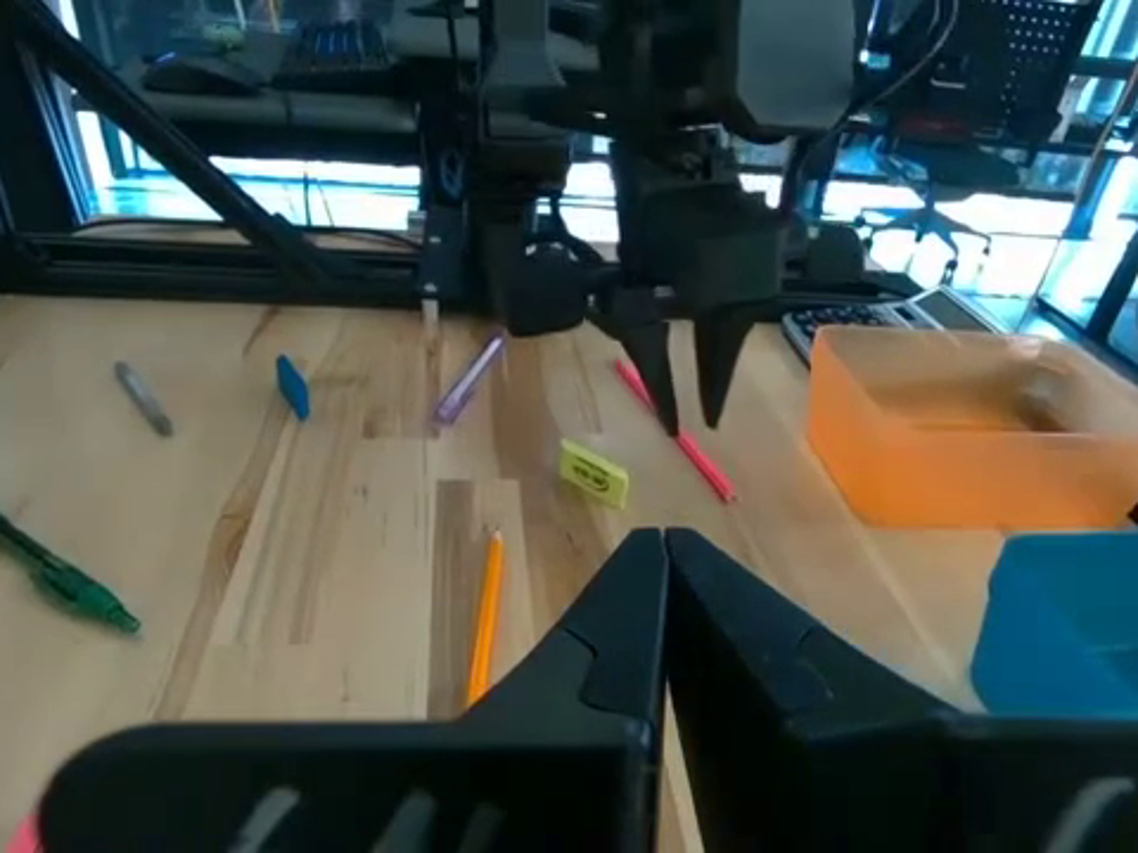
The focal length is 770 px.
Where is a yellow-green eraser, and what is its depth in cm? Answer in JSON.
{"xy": [586, 470], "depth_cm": 41.8}
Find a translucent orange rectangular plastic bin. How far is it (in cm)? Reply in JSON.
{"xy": [954, 453], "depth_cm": 39.7}
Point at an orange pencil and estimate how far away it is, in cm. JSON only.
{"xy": [496, 541], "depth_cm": 37.4}
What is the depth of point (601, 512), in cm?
40.7
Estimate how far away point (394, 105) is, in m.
0.90
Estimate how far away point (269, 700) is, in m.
0.29
